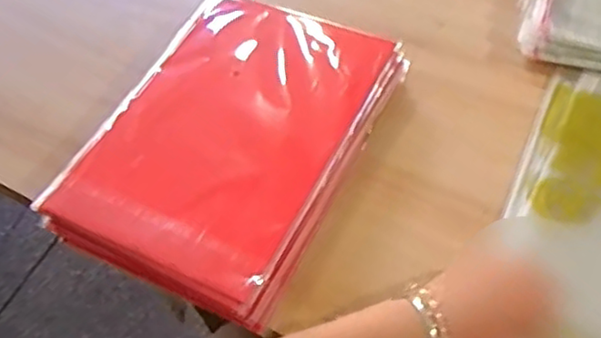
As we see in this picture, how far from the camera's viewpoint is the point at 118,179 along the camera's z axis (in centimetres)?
59.6

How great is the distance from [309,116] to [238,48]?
0.106 m

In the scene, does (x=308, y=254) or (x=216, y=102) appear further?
(x=216, y=102)

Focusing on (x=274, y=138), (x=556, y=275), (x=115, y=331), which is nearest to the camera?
(x=556, y=275)

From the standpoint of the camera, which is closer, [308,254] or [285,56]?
[308,254]

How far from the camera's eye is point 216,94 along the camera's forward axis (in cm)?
64.6

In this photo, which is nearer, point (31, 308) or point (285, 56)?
point (285, 56)

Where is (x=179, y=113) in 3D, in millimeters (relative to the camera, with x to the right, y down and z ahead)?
(-113, -52, 644)

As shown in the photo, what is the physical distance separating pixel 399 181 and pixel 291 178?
10.3cm

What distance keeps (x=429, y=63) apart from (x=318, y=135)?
166mm

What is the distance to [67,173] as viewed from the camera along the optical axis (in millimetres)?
613

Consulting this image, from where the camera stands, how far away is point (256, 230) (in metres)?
0.553

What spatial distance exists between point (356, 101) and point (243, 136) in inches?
4.29

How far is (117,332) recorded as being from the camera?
1.374m

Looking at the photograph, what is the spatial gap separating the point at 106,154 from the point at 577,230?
0.425 metres

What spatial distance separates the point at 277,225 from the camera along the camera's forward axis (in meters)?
0.554

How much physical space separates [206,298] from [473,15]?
0.414 metres

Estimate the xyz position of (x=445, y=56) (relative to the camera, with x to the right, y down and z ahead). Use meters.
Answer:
(0.152, -0.116, 0.692)

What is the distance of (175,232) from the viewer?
56.2 centimetres

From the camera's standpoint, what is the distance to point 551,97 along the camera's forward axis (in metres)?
0.643

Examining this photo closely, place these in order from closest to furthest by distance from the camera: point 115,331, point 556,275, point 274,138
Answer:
point 556,275, point 274,138, point 115,331

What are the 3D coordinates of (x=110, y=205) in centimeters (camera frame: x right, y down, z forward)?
(-16.1, 3.1, 58.1)

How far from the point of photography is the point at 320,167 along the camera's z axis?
585 millimetres
